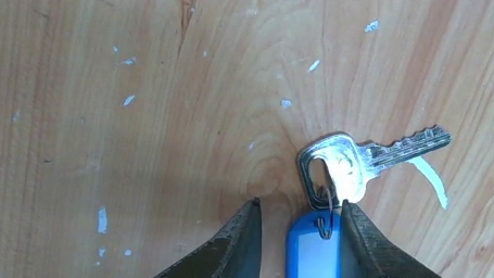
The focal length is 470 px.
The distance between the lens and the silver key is 15.3 cm.
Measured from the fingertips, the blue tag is 2.2 cm away.
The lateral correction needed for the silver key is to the right.
